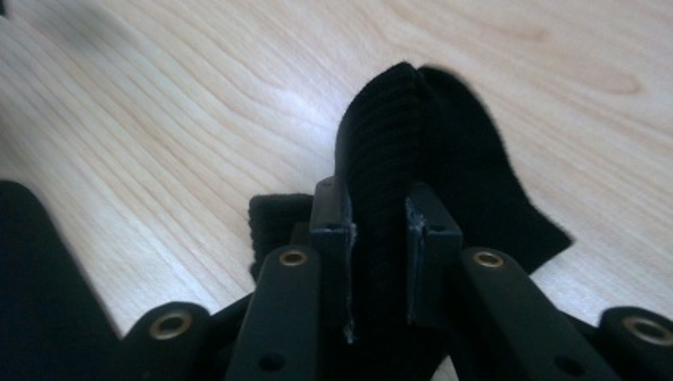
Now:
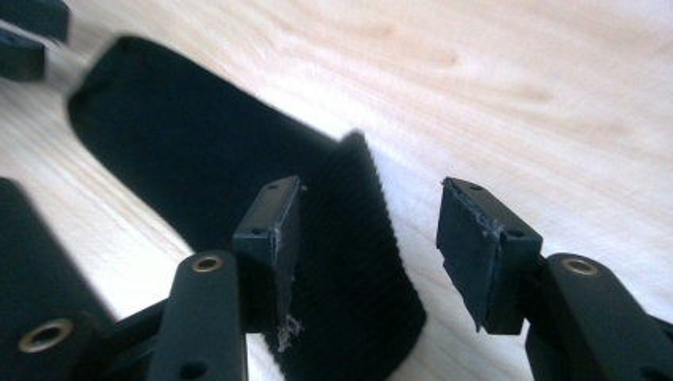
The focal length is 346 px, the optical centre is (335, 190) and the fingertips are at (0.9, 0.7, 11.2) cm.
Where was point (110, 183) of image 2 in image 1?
[164, 210]
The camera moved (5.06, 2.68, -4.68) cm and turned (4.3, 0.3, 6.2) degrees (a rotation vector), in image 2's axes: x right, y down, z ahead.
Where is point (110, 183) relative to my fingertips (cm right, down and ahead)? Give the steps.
In image 1: (164, 210)
Lens distortion: small
With the camera's turn undone = (164, 210) rotated by (-4.3, -0.3, -6.2) degrees = (165, 255)
Parallax in y = 255 - 183 = 72 px
Pixels from centre = 255 - 190 = 65 px
Depth = (focal length * move down - pixels from centre * move ahead) / parallax = (346 * 2.68 - 65 * (-4.68)) / 72 = (927.28 - (-304.2)) / 72 = 1231.48 / 72 = 17.1 cm
Right of the camera ~ -11.3 cm
Down from the camera ~ -0.3 cm
From the fingertips = (right, down, depth) - fingertips = (-11.3, -0.3, 17.1) - (0.9, 0.7, 11.2) = (-12.2, -1.0, 5.9) cm
Between the fingers? no
